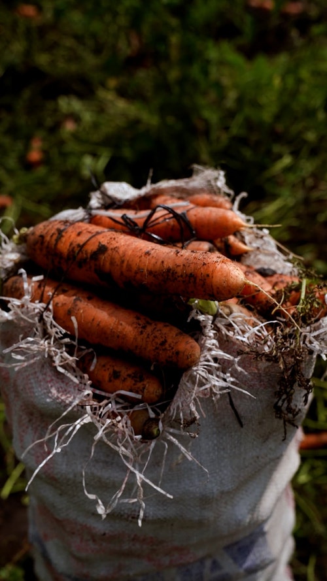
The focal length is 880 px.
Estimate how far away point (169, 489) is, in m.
0.749
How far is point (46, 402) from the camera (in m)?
0.739
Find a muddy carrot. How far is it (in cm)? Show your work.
Position in the image: (130, 261)
Edge pixels: (26, 241), (244, 284)
Apparent size = sqrt((244 - 26)^2 + (284 - 241)^2) = 222 px
Real size ≈ 18.5 cm
Distance = focal length * real size / apparent size = 880 * 18.5 / 222 = 73.3 cm
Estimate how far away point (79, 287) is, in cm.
78.0
